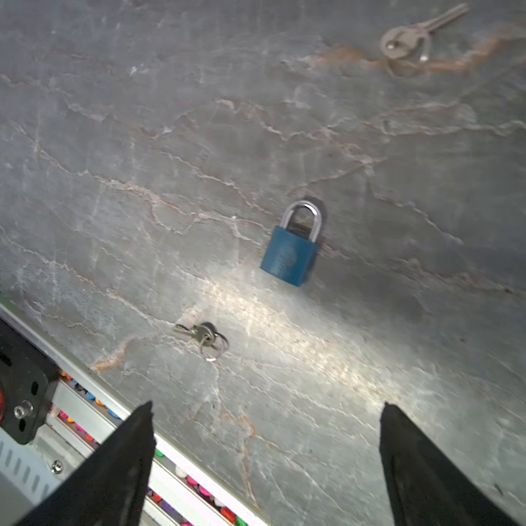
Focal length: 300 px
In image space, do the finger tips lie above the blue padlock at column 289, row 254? No.
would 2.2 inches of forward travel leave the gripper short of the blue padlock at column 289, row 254 Yes.
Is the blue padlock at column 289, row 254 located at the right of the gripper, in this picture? Yes.
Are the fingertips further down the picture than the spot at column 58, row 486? No.
